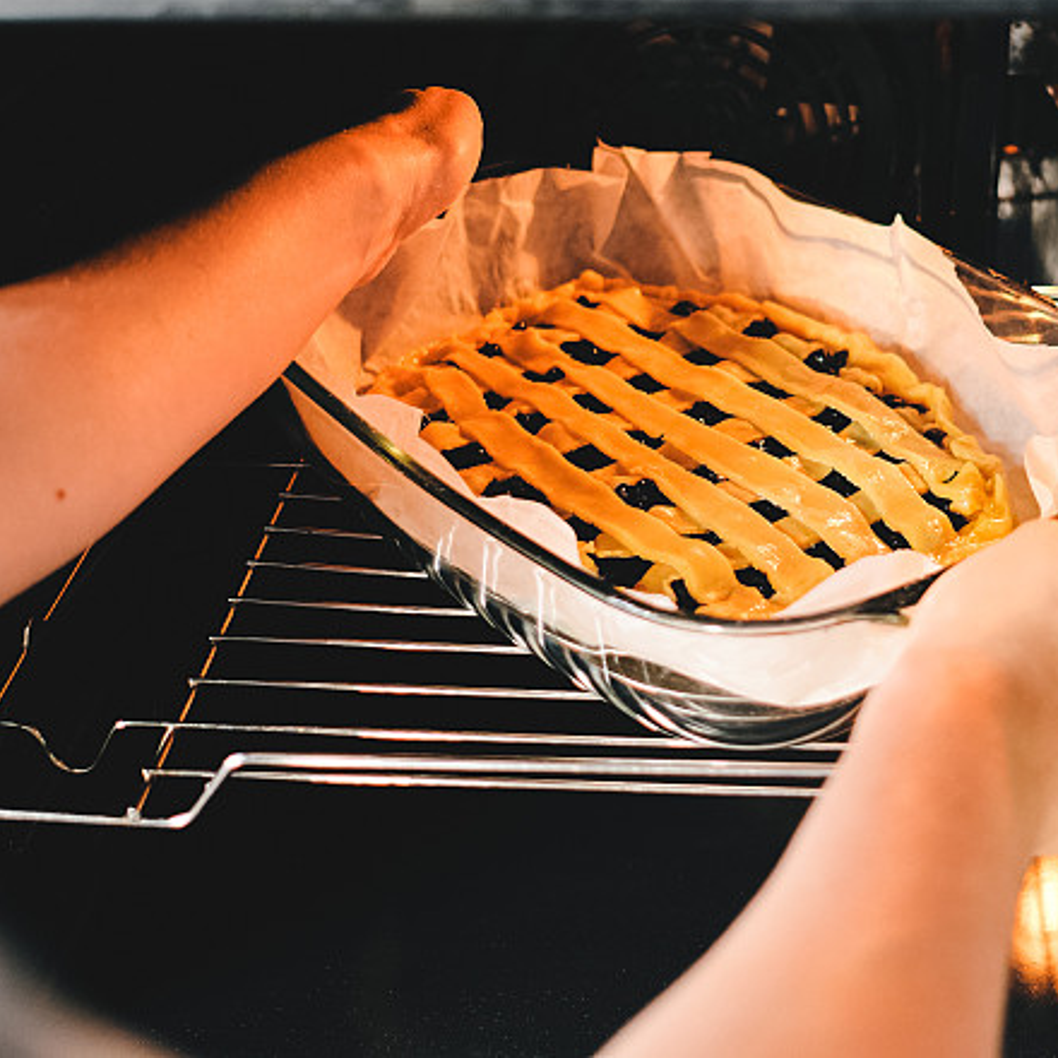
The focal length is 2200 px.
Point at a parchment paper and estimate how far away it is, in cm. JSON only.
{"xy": [746, 256], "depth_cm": 80.3}
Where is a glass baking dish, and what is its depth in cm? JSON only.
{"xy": [710, 655], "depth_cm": 59.8}
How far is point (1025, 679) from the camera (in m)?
0.51
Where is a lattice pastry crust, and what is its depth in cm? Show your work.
Location: (703, 441)
Opposite edges: (381, 373), (1011, 508)
Size in the image = √((1011 − 381)² + (508 − 373)²) = 644 px
True size ≈ 21.8 cm
Distance from the camera = focal length × true size / size in the image = 2200 × 21.8 / 644 = 74.5 cm
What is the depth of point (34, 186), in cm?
65.5
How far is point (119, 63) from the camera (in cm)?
67.9
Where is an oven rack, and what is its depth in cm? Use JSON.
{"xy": [424, 698], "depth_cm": 75.7}
